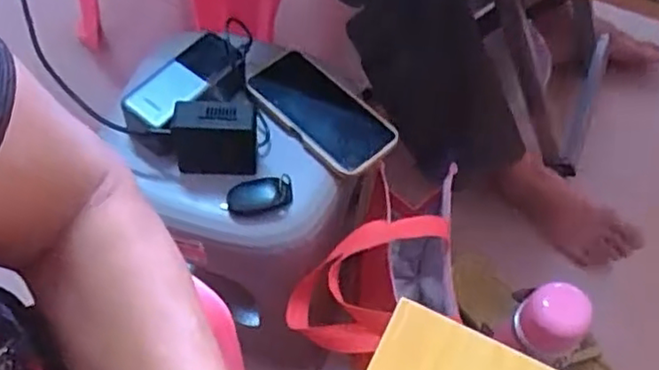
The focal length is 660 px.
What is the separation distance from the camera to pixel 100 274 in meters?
0.28

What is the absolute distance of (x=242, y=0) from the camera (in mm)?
879

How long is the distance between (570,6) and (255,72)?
0.57 m

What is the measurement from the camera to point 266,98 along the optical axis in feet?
2.24

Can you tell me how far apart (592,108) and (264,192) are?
82.2 cm

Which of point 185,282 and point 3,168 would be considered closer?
point 3,168

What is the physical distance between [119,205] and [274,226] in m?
0.31

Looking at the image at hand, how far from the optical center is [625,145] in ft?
4.11

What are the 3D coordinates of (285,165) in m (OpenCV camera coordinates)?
(-0.045, -0.020, 0.661)

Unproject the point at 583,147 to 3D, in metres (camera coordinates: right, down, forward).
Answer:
(0.491, -0.072, 1.272)

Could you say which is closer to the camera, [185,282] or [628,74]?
[185,282]

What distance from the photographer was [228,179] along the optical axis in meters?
0.65

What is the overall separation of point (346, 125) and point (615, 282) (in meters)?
1.00

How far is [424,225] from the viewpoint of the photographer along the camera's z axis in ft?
1.99

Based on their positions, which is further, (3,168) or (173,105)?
(173,105)

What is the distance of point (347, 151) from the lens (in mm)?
668

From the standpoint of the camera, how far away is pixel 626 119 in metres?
1.23

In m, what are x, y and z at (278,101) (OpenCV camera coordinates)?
(-0.054, -0.087, 0.683)

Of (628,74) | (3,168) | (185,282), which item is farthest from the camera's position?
(628,74)

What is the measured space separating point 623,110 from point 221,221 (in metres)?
0.89

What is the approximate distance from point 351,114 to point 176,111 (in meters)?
0.18

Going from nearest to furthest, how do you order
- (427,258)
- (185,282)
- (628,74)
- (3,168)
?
(3,168), (185,282), (427,258), (628,74)

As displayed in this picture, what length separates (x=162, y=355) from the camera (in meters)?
0.28
